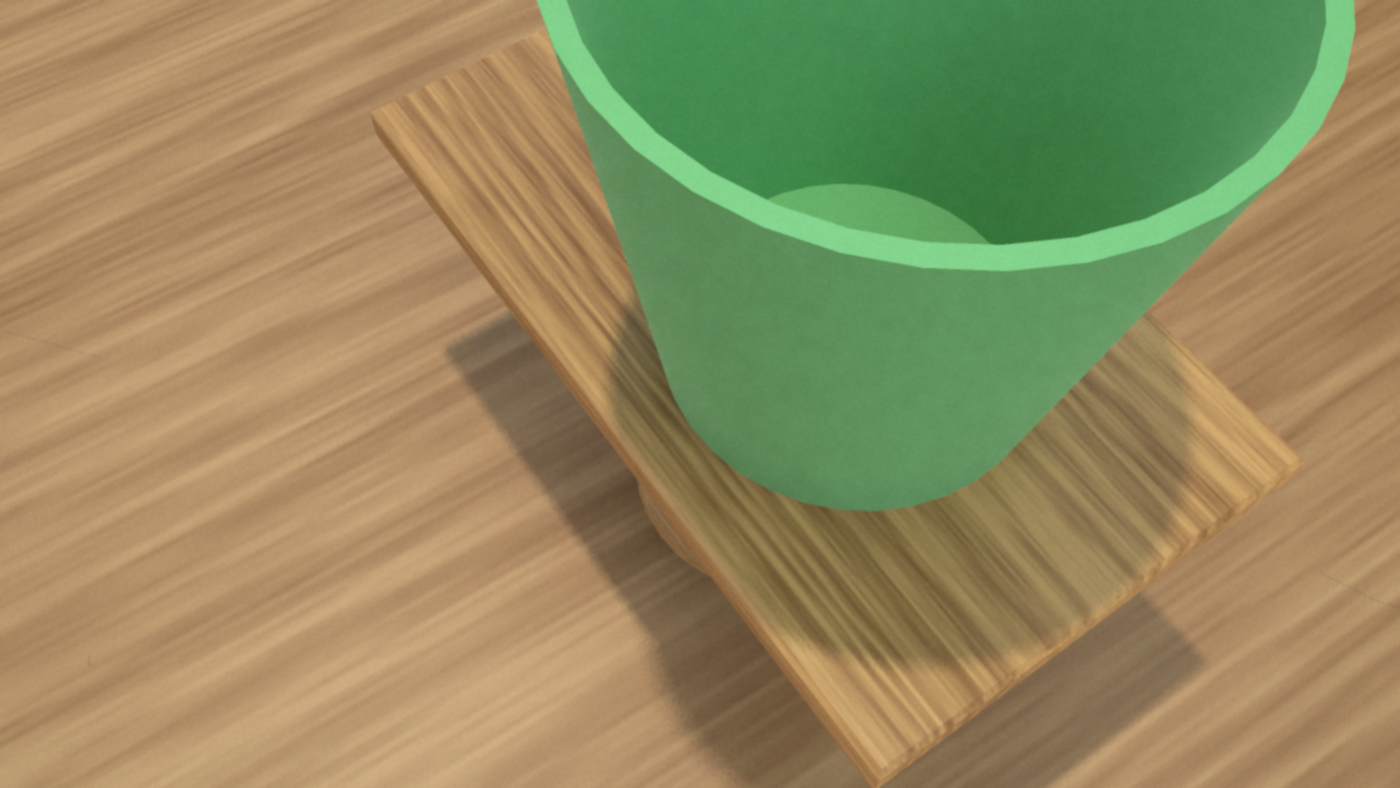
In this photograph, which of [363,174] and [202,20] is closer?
[363,174]

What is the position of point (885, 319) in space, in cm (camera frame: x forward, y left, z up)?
(13.6, -1.9, 0.8)

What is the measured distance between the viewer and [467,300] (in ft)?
1.005

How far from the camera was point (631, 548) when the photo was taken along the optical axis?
0.276 meters

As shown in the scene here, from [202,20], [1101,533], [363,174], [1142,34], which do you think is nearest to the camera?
[1142,34]

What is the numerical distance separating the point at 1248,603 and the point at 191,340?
23.5 centimetres

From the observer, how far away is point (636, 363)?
0.214m

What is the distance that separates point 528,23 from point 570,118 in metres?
0.123

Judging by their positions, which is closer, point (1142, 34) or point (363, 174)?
point (1142, 34)

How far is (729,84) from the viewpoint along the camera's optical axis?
0.203 metres

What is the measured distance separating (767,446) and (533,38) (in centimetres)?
10.6

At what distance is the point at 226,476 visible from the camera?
0.283 m

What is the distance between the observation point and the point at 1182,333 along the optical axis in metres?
0.305

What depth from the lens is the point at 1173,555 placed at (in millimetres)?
199

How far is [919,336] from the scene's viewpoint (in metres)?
0.139

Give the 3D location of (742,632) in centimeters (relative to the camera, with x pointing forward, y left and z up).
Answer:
(26.7, -0.9, -4.8)

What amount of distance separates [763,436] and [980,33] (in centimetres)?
7.1

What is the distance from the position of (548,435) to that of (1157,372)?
13.1 centimetres

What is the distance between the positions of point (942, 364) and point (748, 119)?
0.078 metres

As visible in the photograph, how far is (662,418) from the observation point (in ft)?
0.686

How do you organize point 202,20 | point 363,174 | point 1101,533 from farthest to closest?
point 202,20 > point 363,174 > point 1101,533

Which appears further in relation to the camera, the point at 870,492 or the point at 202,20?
the point at 202,20

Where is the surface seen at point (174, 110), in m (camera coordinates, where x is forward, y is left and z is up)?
(0.333, 0.132, 0.071)
